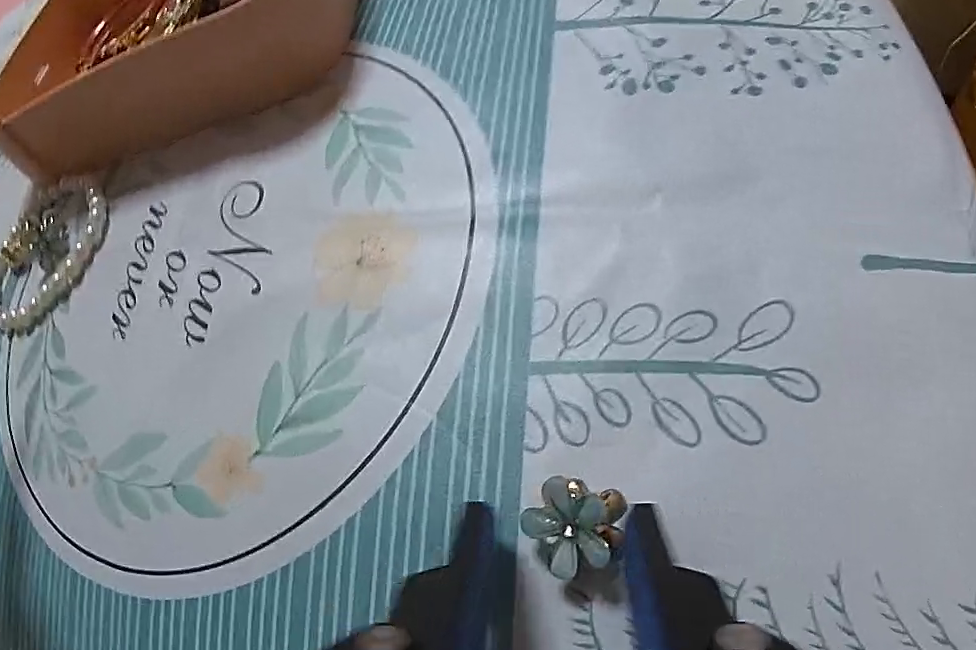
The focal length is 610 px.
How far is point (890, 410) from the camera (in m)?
0.137
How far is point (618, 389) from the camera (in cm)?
14.5
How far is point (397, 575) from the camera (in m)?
0.134
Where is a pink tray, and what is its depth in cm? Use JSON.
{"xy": [228, 79], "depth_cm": 17.4}
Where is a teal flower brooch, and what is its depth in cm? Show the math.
Pixel: (578, 534)
Edge pixels: (558, 580), (581, 479)
Span in the image = sqrt((581 - 558)**2 + (580 - 479)**2) = 104 px
Actual span ~ 2.2 cm
Depth = focal length * actual span / span in the image = 610 * 2.2 / 104 = 12.9 cm
